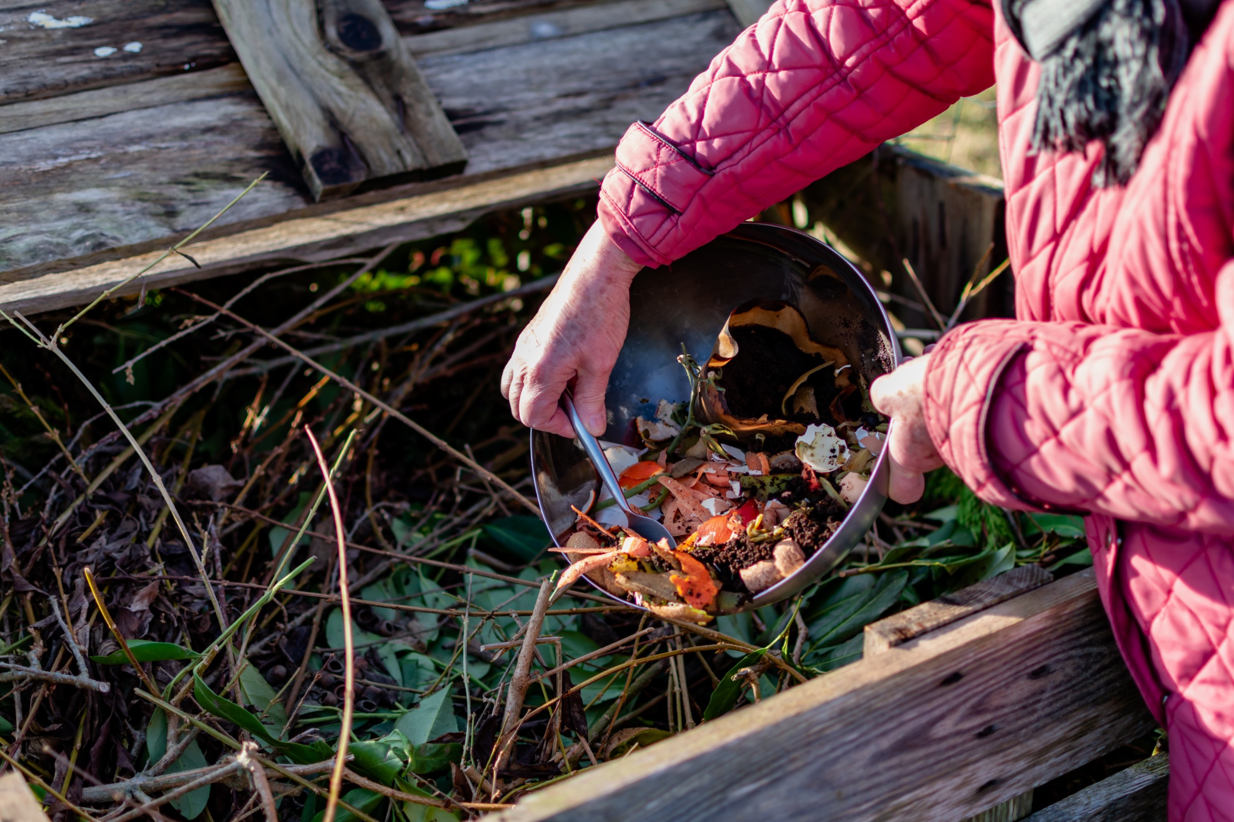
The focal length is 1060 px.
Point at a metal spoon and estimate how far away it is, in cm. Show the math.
Location: (612, 483)
Edge pixels: (562, 395), (674, 547)
Apparent size = sqrt((674 - 562)**2 + (547 - 395)**2) = 189 px
True size ~ 13.1 cm
Distance from the camera = focal length * true size / apparent size = 1060 * 13.1 / 189 = 73.5 cm
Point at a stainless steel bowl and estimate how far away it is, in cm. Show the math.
Location: (697, 327)
Edge pixels: (538, 500), (853, 268)
Apparent size = sqrt((853 - 538)**2 + (500 - 268)**2) = 391 px
True size ~ 29.0 cm
Distance from the camera = focal length * true size / apparent size = 1060 * 29.0 / 391 = 78.6 cm
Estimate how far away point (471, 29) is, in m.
1.025
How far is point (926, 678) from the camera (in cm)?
57.7
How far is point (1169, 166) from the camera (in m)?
0.501
